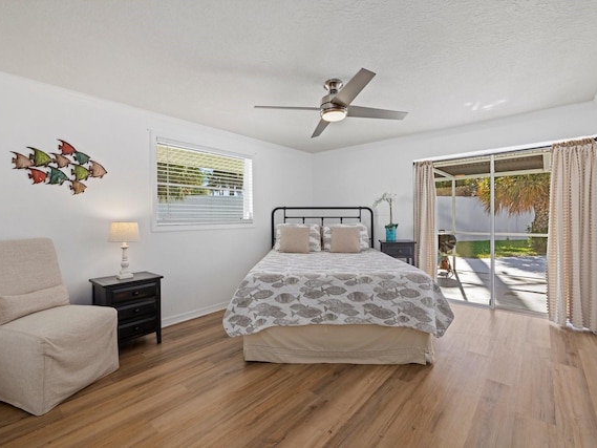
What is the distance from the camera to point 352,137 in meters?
4.52

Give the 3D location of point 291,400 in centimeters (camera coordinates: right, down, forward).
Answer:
(-5, 122, 207)

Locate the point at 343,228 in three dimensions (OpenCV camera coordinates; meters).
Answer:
(0.63, 0.06, 4.18)

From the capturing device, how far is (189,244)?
375 centimetres

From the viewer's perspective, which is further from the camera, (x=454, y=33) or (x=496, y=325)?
(x=496, y=325)

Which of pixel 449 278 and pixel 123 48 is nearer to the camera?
pixel 123 48

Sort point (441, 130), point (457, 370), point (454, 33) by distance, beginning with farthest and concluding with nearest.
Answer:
point (441, 130) > point (457, 370) > point (454, 33)

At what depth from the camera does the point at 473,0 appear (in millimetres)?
1663

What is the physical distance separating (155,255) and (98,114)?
5.14 ft

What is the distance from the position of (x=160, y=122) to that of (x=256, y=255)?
2264 mm

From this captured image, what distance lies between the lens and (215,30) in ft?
6.24

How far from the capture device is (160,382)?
7.58ft

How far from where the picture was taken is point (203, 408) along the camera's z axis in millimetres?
1988

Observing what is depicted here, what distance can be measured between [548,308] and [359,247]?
227 cm

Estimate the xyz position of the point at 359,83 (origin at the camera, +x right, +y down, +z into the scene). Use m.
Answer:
(0.43, -1.00, 2.12)

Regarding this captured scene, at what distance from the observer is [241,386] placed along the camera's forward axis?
2244mm

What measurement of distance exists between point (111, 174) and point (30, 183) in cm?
66

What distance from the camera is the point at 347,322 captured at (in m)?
2.55

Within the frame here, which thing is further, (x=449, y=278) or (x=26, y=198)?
(x=449, y=278)

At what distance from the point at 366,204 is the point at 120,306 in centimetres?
373

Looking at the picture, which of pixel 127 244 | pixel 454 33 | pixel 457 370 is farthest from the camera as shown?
pixel 127 244

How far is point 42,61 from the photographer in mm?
2255

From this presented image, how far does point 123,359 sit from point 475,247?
4491 millimetres
